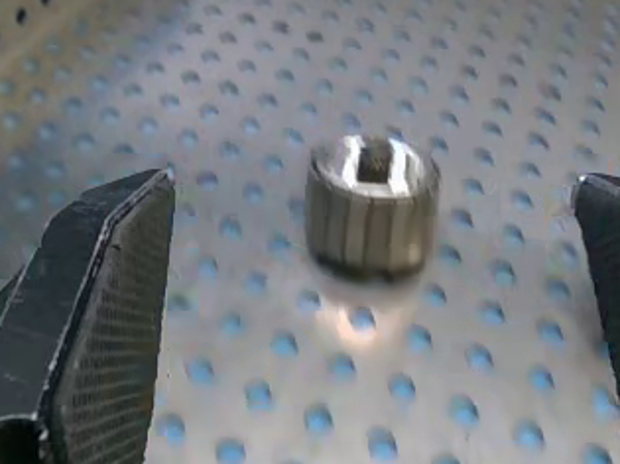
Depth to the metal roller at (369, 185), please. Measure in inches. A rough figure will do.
8 inches
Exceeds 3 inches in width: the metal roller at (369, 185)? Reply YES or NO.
NO
